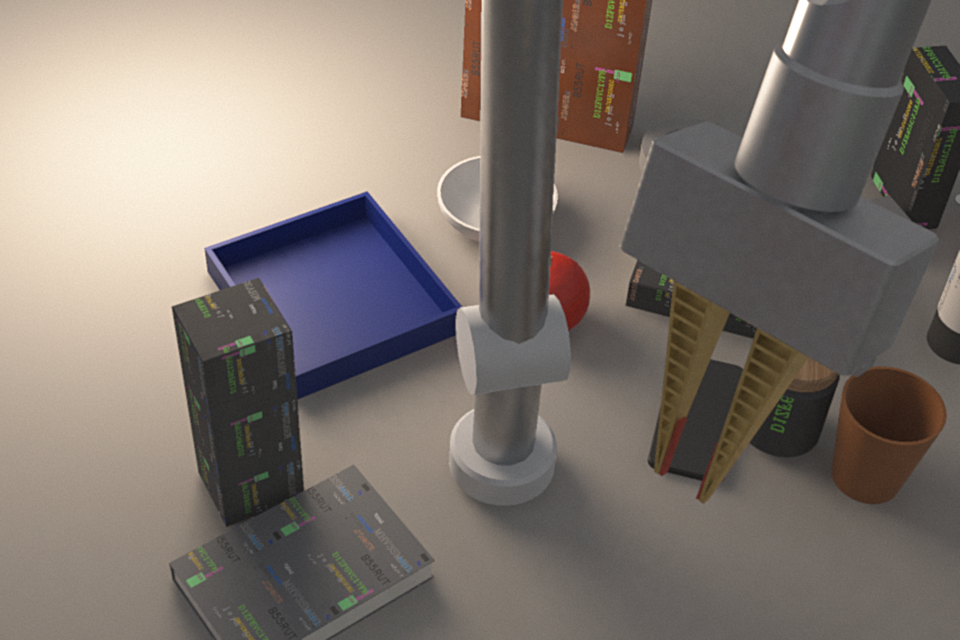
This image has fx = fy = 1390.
Input: Could you check which is nearer to the camera, the box near column 241, row 398 or the tray near column 341, row 288?
Output: box
Input: is the book near column 304, row 565 more distant from the lens than pixel column 601, row 103
Yes or no?
Output: No.
Input: Say the depth of pixel column 278, row 97. (Unit: centimetres) Digits only.
Output: 160.7
Input: Range to pixel column 692, row 473? (Unit: centimetres) Digits only.
Output: 123.7
Input: Quick one: depth of the cup near column 890, row 417? (Unit: centimetres) Digits only.
Output: 124.0
Input: how far away is pixel column 317, row 527 from the camera in this shot
(Unit: centimetres) Digits only.
Output: 115.7
Input: Tell me if pixel column 505, row 96 is farther away than pixel column 292, row 575. Yes or no?
Output: No.
